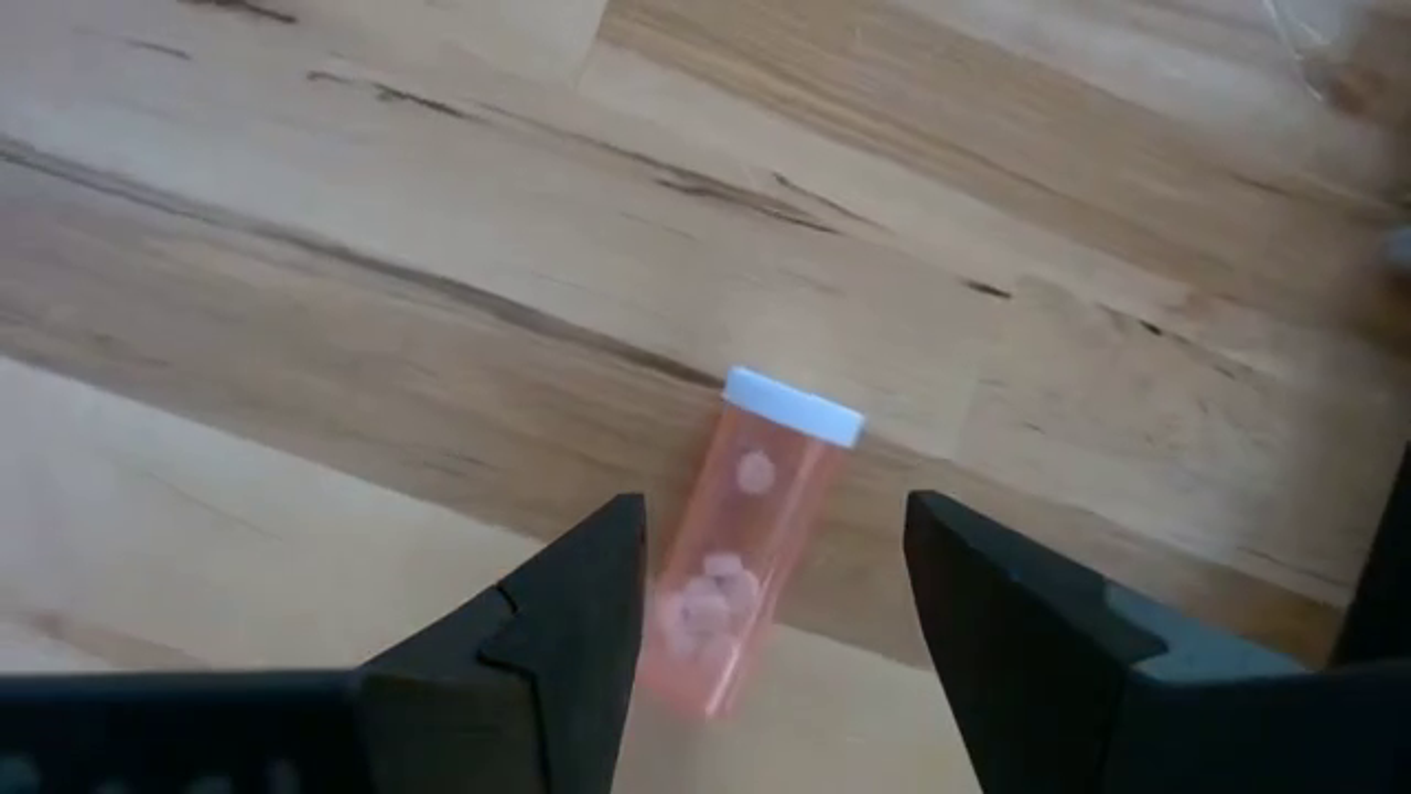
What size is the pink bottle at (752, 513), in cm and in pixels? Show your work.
True span ≈ 7.1 cm
Edges: (679, 709), (798, 391)
Span in the image = √((798 - 679)² + (709 - 391)²) = 340 px
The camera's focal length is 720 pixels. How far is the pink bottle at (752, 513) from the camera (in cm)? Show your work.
Depth = focal length · true span / span in the image = 720 · 7.1 / 340 = 15.0 cm
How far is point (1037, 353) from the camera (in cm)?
15.7
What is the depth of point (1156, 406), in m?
0.161
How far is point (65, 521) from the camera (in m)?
0.138
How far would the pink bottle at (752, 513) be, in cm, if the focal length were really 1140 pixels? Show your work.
Depth = focal length · true span / span in the image = 1140 · 7.1 / 340 = 23.8 cm
